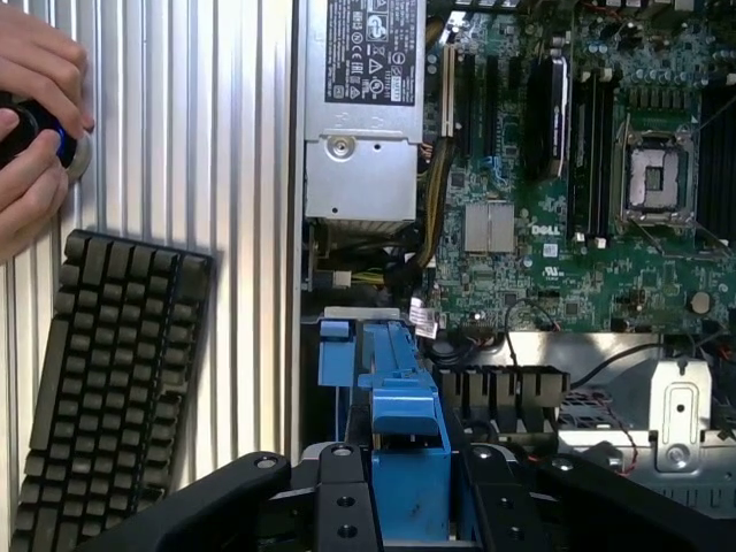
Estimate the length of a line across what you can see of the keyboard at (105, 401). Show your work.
Physical size ≈ 12.3 cm
Opposite edges: (39, 389), (183, 416)
Size in the image = √((183 − 39)² + (416 − 389)²) = 147 px
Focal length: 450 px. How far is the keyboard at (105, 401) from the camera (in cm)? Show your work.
Depth = focal length × physical size ÷ size in the image = 450 × 12.3 ÷ 147 = 37.7 cm
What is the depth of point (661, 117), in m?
0.41
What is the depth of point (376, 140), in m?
0.26
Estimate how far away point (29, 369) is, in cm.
41.5
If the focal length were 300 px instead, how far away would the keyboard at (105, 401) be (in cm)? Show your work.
Depth = focal length × physical size ÷ size in the image = 300 × 12.3 ÷ 147 = 25.1 cm
